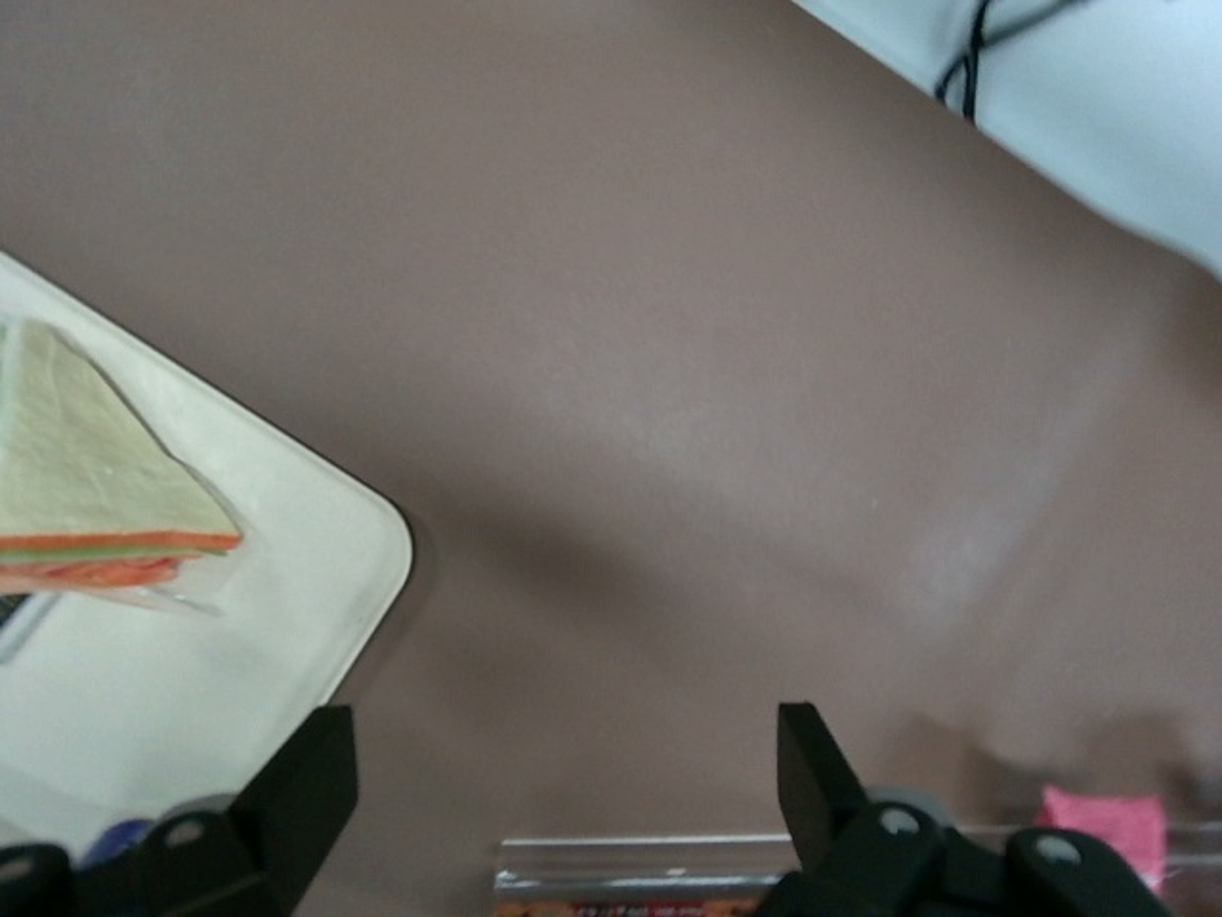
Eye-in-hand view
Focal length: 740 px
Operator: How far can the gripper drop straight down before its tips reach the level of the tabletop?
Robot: 23.6 cm
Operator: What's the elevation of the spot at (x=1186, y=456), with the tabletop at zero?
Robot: 0.0 cm
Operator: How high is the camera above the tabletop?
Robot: 39.0 cm
